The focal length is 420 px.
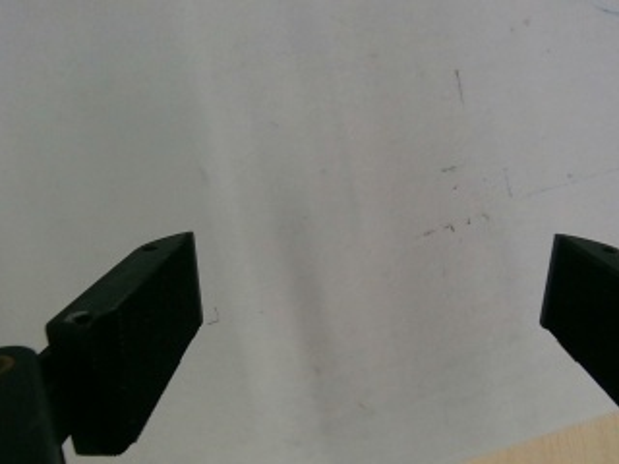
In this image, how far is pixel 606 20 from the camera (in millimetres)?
196

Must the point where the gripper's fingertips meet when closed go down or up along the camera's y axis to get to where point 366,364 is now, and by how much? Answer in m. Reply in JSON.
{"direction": "down", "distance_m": 0.057}

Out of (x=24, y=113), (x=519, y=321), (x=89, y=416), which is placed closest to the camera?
(x=89, y=416)

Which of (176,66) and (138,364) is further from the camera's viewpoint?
(176,66)

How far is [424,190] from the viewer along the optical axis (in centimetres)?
19.7

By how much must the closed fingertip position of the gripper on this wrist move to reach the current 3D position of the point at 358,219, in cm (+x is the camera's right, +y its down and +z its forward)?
(0.8, -1.2, 8.4)

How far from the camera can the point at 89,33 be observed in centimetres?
18.4

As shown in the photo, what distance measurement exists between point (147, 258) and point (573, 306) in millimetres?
90

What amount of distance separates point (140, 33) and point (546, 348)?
0.243 meters

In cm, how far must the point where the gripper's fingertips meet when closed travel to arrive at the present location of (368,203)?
8.7

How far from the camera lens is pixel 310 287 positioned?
0.197 metres

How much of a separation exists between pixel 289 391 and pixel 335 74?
149 millimetres

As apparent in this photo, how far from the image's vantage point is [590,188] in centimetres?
20.2

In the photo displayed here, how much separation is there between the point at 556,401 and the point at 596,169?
120 mm

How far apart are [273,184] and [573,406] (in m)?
0.191

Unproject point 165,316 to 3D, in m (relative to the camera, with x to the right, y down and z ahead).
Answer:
(-0.029, 0.017, 0.085)

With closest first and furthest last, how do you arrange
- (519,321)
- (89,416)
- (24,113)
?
(89,416), (24,113), (519,321)

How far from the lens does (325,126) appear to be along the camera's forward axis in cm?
19.2

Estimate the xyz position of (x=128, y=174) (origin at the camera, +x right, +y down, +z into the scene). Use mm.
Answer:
(-79, -25, 189)

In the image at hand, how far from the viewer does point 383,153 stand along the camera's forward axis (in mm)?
195

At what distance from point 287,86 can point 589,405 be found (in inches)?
8.70

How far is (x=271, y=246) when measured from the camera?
19.5cm

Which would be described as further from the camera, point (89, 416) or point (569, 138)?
point (569, 138)

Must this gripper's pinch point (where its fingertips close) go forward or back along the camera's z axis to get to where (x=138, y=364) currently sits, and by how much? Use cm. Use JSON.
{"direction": "back", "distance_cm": 3.7}

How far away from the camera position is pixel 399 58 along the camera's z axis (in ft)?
0.629

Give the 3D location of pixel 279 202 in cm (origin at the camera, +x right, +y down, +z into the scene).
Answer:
(-1.3, -1.4, 19.3)
